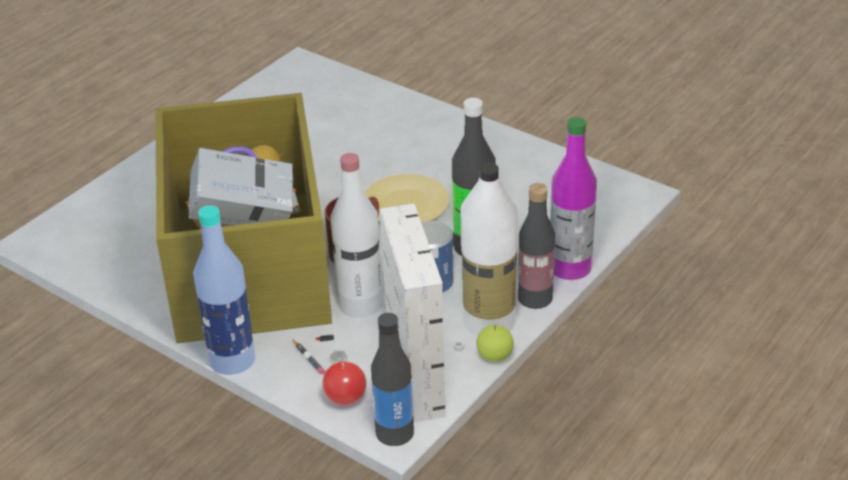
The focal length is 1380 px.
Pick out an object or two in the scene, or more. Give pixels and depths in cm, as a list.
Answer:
- bottle (536, 252): 224.0 cm

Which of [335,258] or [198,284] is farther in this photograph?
[335,258]

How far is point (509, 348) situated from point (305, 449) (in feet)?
3.03

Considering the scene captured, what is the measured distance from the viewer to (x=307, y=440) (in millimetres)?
3002

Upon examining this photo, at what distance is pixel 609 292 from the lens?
3356 mm

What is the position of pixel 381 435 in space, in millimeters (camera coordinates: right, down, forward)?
(-64, 295, 2076)

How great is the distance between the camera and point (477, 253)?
7.085ft

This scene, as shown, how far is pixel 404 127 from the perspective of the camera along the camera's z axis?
2758mm

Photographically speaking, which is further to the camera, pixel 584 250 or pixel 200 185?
pixel 584 250

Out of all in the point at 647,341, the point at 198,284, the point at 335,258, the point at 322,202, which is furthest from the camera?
the point at 647,341

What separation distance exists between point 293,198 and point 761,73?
216.7 centimetres

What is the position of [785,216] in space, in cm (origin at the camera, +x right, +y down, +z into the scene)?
(93.7, -6.1, 357.0)

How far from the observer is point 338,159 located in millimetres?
2677

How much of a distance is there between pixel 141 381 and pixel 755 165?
1.74 m

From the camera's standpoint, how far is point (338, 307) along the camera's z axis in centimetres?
233.6

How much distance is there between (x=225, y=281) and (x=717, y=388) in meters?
1.41

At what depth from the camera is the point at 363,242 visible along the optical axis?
221.6 cm

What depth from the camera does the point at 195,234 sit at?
2.15m
